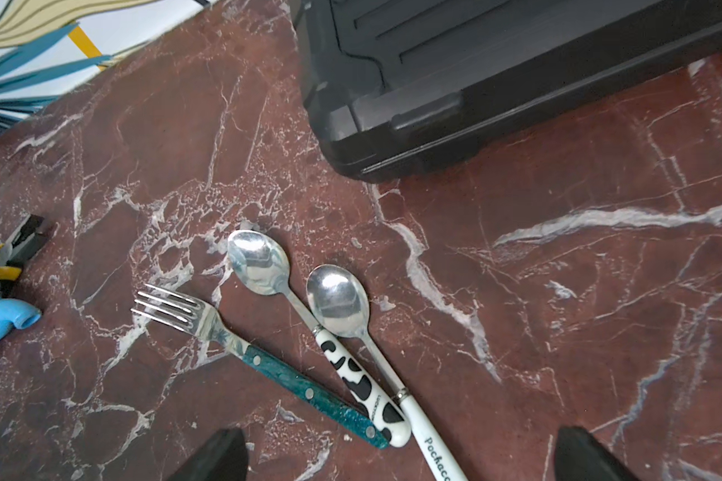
Which way is the white-handled spoon at (x=444, y=471), left or right of the gripper jaws?
Answer: Right, as far as I can tell.
Which way is the cow-patterned spoon at (x=358, y=379), left or right of the gripper jaws?
Answer: Left, as far as I can tell.
Which way is the green-handled fork at (x=276, y=365), left or right of the gripper jaws?
Answer: Left, as far as I can tell.
Robot, how far forward along the gripper's pointing direction is the white-handled spoon at (x=444, y=471) from your fingertips? Answer in mm. A rough figure will do.
Answer: Around 61 millimetres to go.
How much farther forward along the approach axis is the cow-patterned spoon at (x=358, y=379) than the fingertips? Answer in mm. A rough figure will do.
Answer: Still 102 millimetres.
